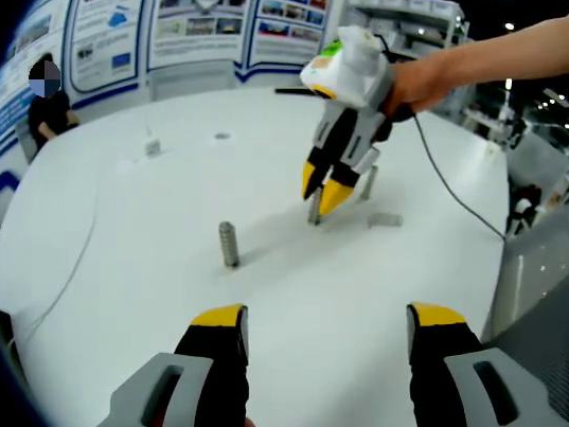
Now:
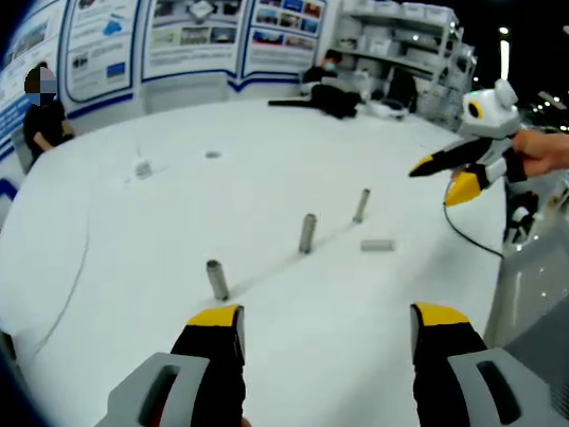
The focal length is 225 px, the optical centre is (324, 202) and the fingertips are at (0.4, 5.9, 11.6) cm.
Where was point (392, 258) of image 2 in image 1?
[399, 234]
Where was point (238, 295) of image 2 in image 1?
[249, 262]
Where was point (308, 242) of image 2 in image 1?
[318, 214]
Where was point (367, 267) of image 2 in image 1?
[374, 243]
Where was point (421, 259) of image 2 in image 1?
[427, 233]
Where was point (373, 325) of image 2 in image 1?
[378, 305]
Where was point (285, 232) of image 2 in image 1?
[294, 207]
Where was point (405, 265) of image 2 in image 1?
[412, 240]
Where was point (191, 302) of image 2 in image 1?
[198, 274]
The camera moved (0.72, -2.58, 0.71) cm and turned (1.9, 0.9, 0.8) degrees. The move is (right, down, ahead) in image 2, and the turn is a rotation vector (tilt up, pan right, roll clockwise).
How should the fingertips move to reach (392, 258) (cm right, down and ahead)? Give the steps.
Match in image 1: (399, 234)
Lens distortion: too large to triangulate
Depth by eye ≈ 30.4 cm
Right of the camera ≈ 9.7 cm
Down from the camera ≈ 8.1 cm
From the fingertips = (right, down, depth) - fingertips = (9.7, 8.1, 30.4) - (0.4, 5.9, 11.6) = (9.3, 2.2, 18.8) cm
Between the fingers? no
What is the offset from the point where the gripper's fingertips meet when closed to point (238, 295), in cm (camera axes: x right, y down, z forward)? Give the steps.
Match in image 1: (249, 262)
Lens distortion: too large to triangulate
Depth by eye ≈ 21.6 cm
Right of the camera ≈ -9.2 cm
Down from the camera ≈ 10.0 cm
From the fingertips = (right, down, depth) - fingertips = (-9.2, 10.0, 21.6) - (0.4, 5.9, 11.6) = (-9.6, 4.1, 10.0) cm
Between the fingers? no
